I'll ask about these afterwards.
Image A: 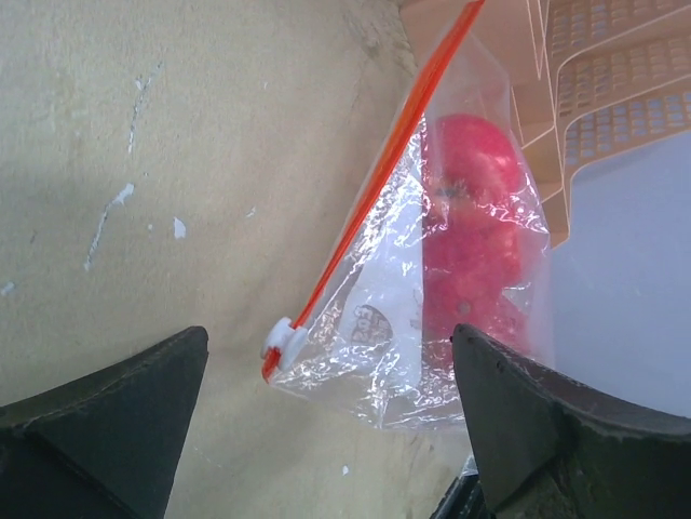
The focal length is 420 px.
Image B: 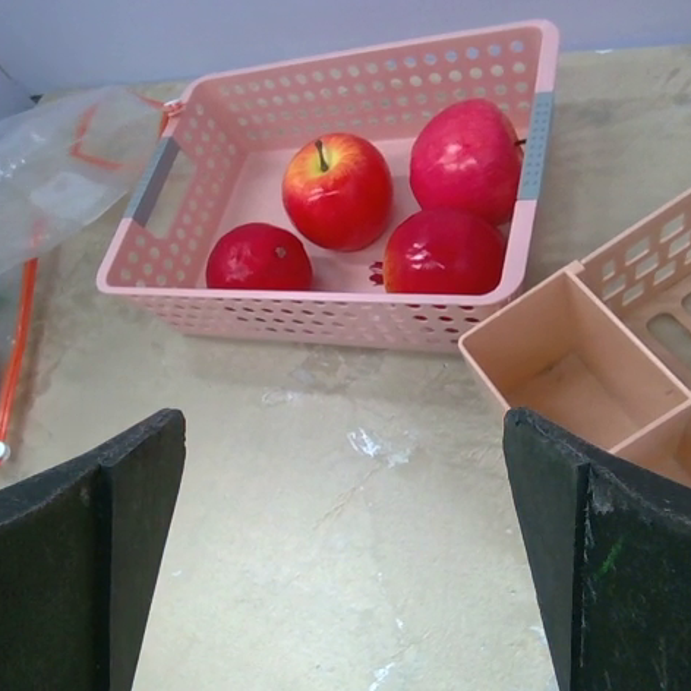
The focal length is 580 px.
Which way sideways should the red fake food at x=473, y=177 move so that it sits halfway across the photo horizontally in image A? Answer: Left.
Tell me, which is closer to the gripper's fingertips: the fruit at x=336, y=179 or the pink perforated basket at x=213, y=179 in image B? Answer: The fruit.
